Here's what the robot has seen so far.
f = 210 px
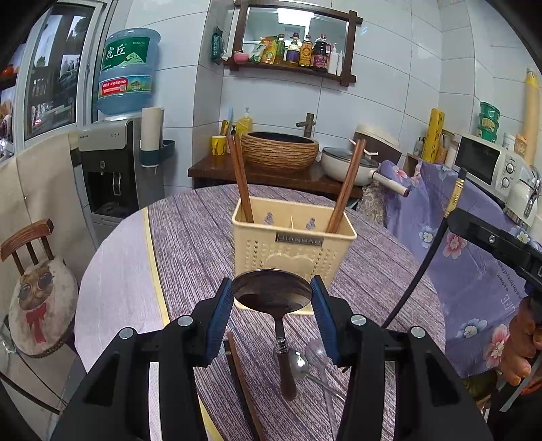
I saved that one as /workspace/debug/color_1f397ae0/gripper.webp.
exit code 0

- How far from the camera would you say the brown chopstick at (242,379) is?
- around 19.9 centimeters
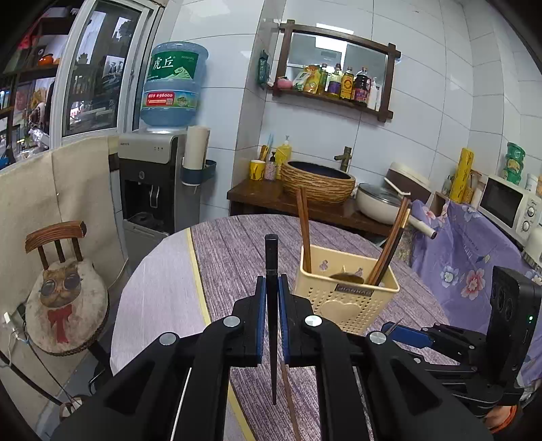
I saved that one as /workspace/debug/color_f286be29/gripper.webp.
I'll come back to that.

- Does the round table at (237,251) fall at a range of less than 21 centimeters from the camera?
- no
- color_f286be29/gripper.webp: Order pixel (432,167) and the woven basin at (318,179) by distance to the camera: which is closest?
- the woven basin at (318,179)
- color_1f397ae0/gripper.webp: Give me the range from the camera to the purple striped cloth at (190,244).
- around 40.8 centimeters
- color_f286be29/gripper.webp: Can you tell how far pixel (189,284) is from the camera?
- around 37.9 centimeters
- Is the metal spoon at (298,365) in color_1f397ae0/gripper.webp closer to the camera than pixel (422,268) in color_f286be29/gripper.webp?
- yes
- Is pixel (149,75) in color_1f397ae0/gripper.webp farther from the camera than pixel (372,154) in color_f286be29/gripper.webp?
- no
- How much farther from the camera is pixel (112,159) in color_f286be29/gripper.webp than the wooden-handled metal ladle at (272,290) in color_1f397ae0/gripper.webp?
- 57.3 centimeters
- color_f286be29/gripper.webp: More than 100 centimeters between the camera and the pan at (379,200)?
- no
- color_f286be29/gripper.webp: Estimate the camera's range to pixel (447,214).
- around 93.3 centimeters
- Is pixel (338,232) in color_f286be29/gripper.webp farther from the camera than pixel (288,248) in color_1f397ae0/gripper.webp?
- yes
